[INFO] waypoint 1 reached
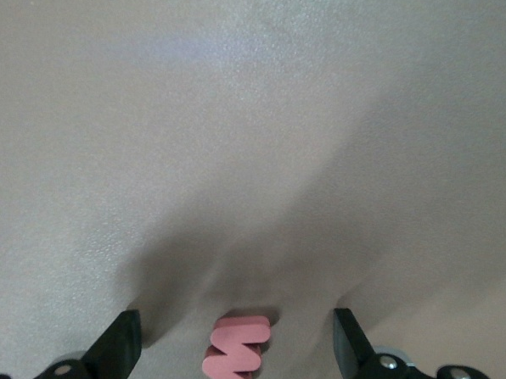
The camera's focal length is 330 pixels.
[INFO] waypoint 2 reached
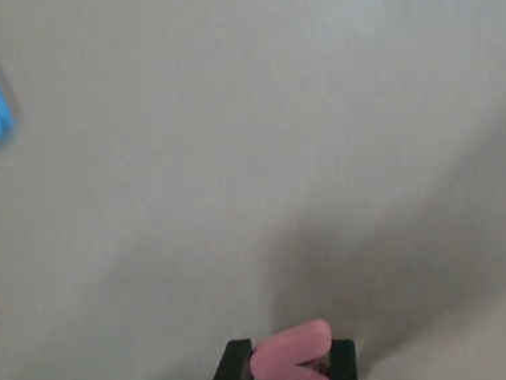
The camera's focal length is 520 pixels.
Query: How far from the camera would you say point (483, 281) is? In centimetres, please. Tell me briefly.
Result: The z-distance from the camera to point (483, 281) is 16 centimetres.
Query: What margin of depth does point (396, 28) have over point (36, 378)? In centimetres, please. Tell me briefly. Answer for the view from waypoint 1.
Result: Subtracting the depth of point (36, 378) from that of point (396, 28) gives 3 centimetres.
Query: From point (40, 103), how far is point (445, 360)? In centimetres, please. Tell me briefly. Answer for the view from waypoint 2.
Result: Going straight from point (40, 103) to point (445, 360) covers 16 centimetres.
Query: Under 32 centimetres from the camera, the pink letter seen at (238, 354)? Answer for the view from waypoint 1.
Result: yes
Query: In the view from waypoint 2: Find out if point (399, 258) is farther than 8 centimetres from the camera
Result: yes
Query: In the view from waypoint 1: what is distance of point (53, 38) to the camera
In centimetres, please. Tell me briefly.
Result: The distance between the lens and point (53, 38) is 13 centimetres.
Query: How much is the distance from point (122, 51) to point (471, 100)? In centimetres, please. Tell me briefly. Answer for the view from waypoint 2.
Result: The segment joining point (122, 51) and point (471, 100) has a length of 12 centimetres.
